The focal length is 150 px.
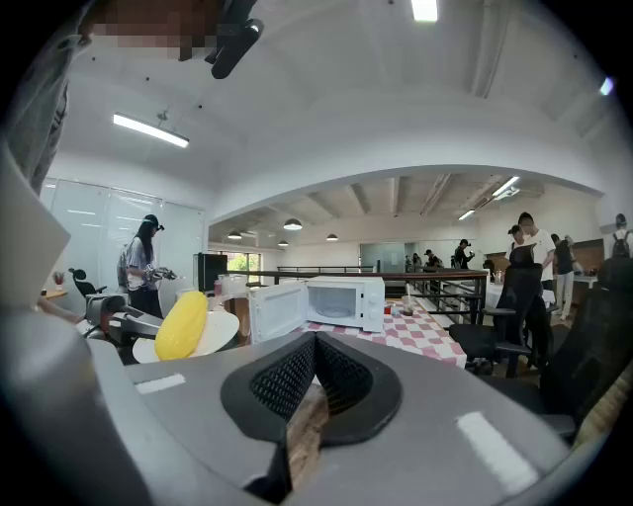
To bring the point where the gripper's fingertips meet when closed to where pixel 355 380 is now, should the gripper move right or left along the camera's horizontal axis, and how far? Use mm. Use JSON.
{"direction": "right", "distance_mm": 28}

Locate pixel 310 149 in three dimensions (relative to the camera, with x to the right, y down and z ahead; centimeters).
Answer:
(-10.4, -153.3, 192.2)

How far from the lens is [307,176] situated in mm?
1926

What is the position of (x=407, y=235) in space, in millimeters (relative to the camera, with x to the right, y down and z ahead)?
(3350, -698, 5014)

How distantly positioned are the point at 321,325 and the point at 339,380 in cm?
77.6

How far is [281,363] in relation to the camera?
0.070m

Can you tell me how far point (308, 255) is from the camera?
19.083ft

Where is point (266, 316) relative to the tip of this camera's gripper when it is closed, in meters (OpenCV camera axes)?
(-0.205, 0.207, 0.475)

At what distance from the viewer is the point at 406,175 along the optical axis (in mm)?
1515

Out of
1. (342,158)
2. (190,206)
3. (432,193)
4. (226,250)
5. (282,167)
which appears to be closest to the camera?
(342,158)

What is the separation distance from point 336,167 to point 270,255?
15.016 ft

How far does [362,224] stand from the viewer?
566.5cm

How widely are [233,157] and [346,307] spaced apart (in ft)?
11.700

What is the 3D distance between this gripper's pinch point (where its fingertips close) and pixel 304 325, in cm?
76.3

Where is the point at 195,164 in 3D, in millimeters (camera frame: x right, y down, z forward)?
(-2654, -1965, 2427)

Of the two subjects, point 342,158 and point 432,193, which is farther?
point 432,193

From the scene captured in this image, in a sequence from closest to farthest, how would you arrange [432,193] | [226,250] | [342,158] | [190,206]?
[342,158] → [190,206] → [432,193] → [226,250]

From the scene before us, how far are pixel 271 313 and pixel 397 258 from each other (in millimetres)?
5657

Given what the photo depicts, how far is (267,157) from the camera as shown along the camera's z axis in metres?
2.275

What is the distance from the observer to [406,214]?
504.6cm

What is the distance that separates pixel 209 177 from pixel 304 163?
2.497 m

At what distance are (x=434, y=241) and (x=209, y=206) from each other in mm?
7003

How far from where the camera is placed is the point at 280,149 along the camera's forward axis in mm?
2154

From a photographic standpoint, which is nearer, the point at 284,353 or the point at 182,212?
the point at 284,353

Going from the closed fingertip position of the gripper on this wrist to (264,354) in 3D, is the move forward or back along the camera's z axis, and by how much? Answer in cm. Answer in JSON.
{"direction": "back", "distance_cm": 3.2}

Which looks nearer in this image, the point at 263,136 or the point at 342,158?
the point at 342,158

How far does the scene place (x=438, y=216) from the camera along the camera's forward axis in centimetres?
453.5
